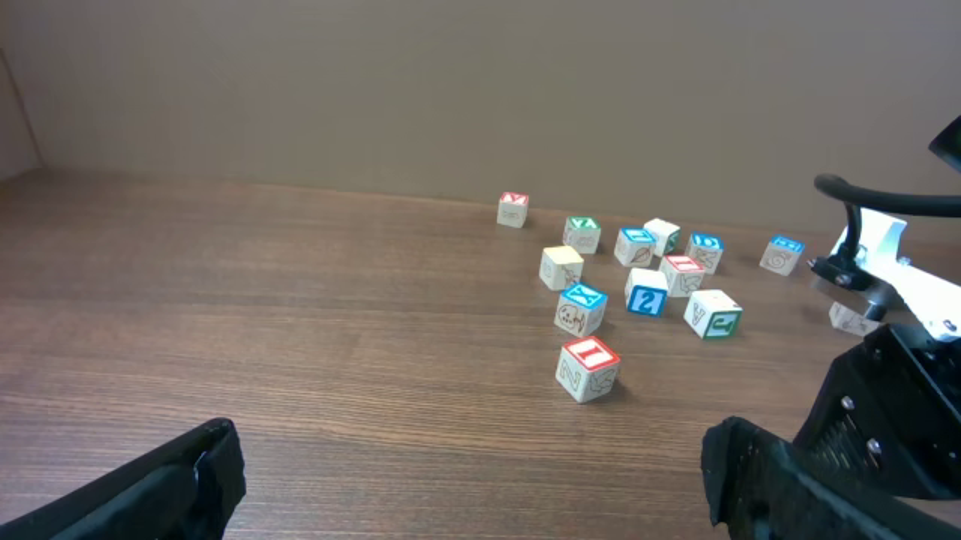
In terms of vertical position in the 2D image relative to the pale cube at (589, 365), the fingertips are further down.
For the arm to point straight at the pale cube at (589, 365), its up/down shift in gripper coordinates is 0.128 metres down.
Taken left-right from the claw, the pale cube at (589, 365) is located 0.073 metres right.
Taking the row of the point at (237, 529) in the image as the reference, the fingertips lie above it.
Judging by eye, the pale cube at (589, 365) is 0.327 metres from the camera.
